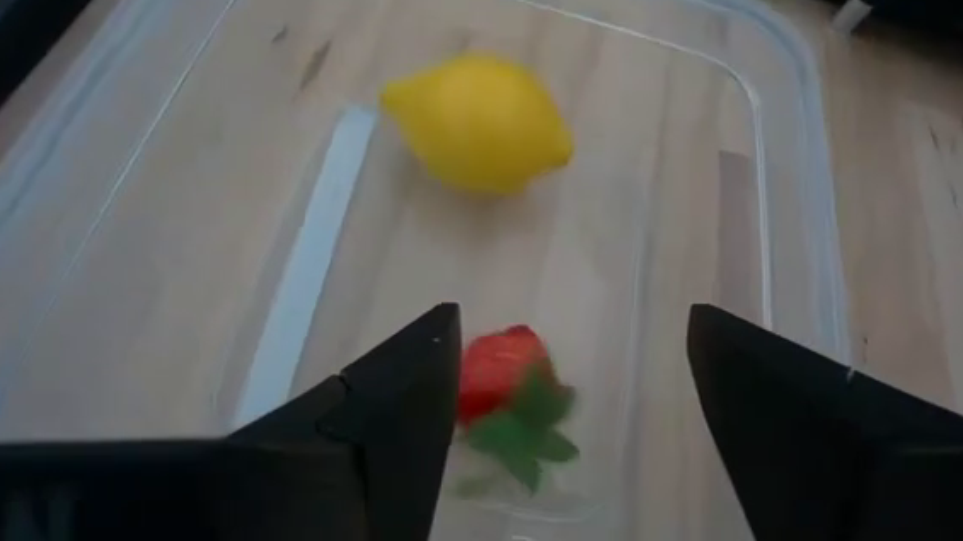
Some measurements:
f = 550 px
With y pointing up, when moving the mouse from the yellow lemon seen at <476, 118> to the red strawberry seen at <501, 378>, is the vertical offset positive or negative?
=> negative
To crop the red strawberry seen at <501, 378> out of the photo while keeping the yellow lemon seen at <476, 118>, which edge should you trim from: bottom or top?
=> bottom
